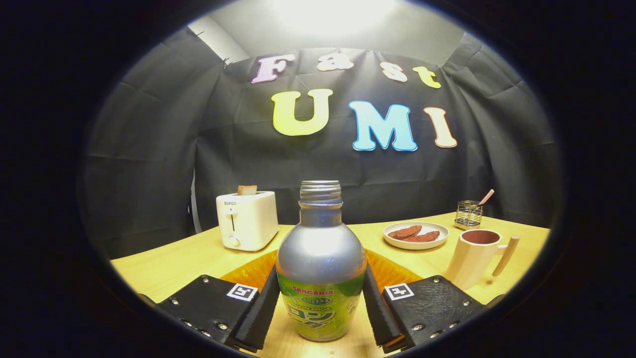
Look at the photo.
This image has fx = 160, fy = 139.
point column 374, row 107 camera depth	0.687 metres
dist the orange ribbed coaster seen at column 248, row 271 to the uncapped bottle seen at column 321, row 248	0.061 metres
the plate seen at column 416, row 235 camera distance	0.404 metres
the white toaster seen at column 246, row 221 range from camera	0.337 metres
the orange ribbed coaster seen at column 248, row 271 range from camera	0.094 metres
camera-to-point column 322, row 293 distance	0.080 metres
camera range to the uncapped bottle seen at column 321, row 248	0.090 metres
